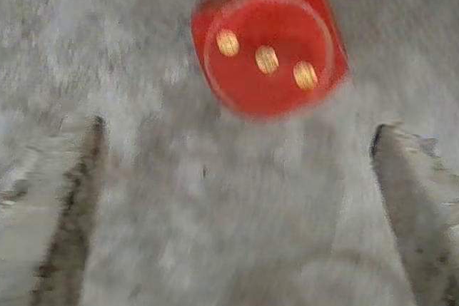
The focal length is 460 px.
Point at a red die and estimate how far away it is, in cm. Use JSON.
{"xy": [268, 37], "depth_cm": 15.5}
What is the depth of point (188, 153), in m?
0.247
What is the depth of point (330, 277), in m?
0.275
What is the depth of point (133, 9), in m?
0.212
